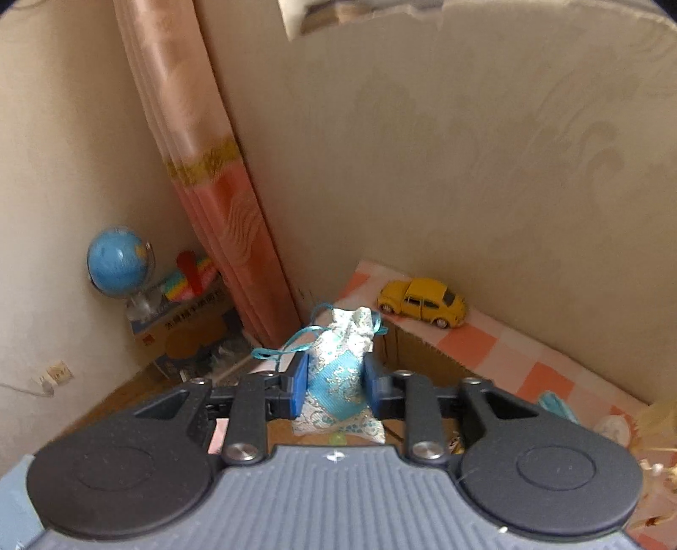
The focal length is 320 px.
In camera coordinates, the spot at pixel column 451, row 400 has a depth of 93 millimeters.
In this image, the depth of the spot at pixel column 456, row 188 is roughly 317 millimeters.
Looking through the camera, the spot at pixel column 419, row 43 is about 235 millimeters away.
